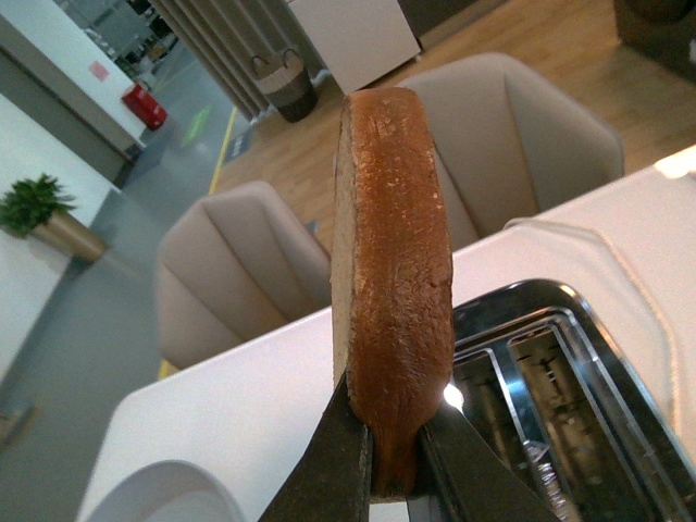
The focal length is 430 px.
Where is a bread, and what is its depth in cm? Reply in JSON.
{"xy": [394, 272], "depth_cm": 7.7}
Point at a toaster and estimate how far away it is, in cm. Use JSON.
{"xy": [555, 381], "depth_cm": 39.4}
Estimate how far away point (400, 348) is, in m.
0.074
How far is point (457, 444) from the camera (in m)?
0.069
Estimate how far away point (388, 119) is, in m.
0.097
